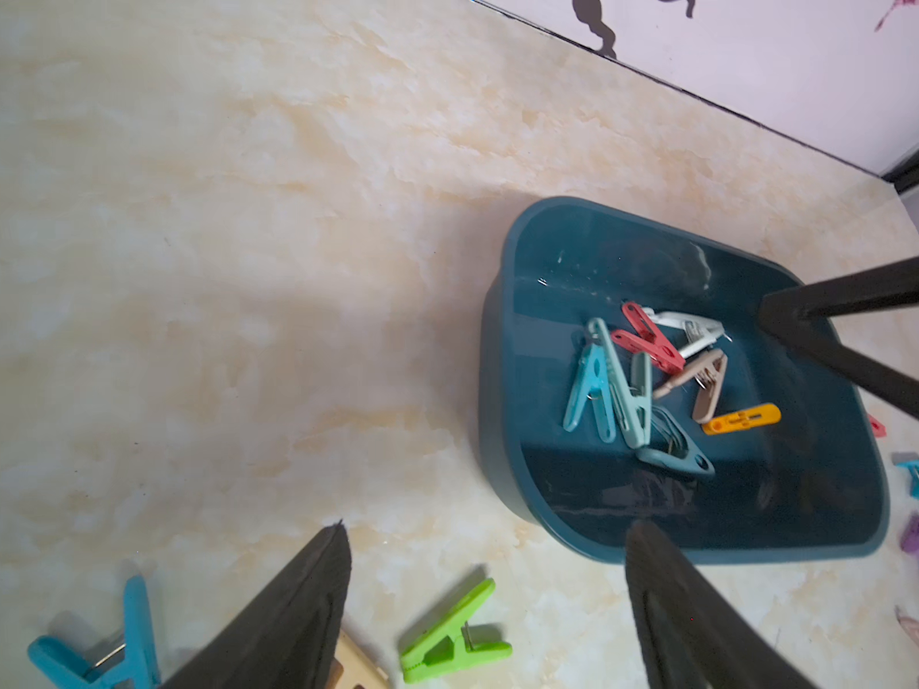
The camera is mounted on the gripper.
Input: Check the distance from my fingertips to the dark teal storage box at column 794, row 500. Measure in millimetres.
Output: 265
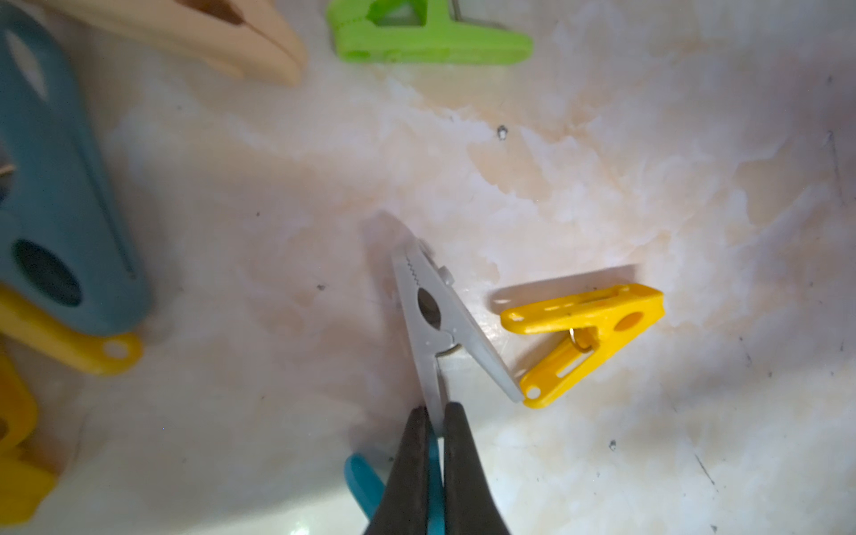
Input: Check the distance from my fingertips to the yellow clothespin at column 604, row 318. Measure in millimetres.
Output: 64
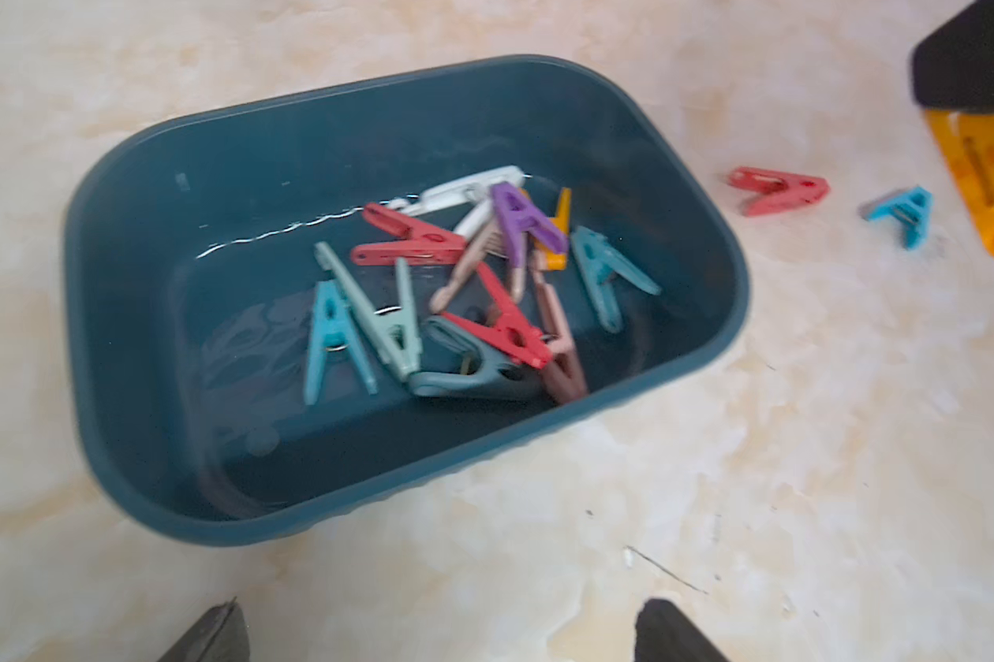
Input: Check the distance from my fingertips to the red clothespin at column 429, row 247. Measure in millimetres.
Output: 192
